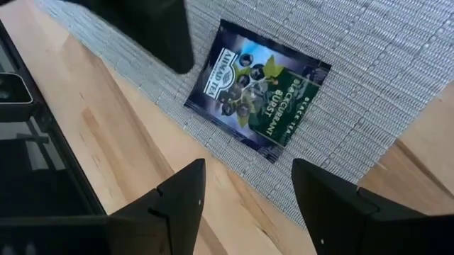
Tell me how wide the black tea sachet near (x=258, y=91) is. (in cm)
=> 7.7 centimeters
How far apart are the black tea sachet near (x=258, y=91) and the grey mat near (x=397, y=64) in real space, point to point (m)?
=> 0.073 meters
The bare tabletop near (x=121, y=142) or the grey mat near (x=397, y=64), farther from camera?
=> the bare tabletop
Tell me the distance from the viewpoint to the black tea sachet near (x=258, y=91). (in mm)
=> 144 millimeters
